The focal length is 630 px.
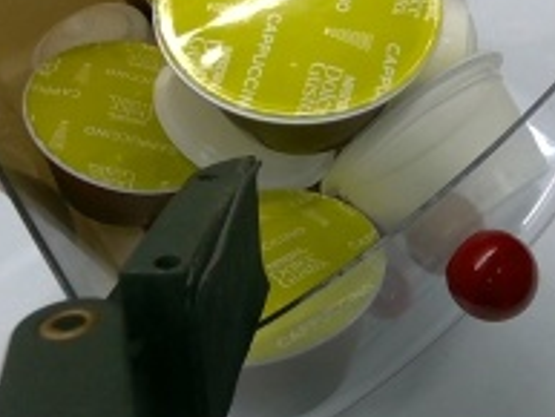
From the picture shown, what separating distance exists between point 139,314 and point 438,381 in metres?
0.187

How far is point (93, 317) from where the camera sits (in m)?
0.072

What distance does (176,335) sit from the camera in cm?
7.4

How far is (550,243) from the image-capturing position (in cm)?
25.3

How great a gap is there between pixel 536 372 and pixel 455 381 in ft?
0.098

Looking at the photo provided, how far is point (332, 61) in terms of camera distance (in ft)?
0.450

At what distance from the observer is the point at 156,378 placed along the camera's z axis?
0.077 meters

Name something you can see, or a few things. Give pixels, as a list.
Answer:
- small red ball knob (493, 274)

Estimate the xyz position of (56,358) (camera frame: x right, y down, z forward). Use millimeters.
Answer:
(-21, 14, 66)

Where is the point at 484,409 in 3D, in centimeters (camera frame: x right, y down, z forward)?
(7.5, 7.3, 22.4)

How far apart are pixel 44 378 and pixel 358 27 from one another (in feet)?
0.353

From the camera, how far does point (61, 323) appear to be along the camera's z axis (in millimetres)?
73

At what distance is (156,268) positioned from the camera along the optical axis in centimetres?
7.3

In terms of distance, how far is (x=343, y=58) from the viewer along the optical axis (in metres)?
0.137
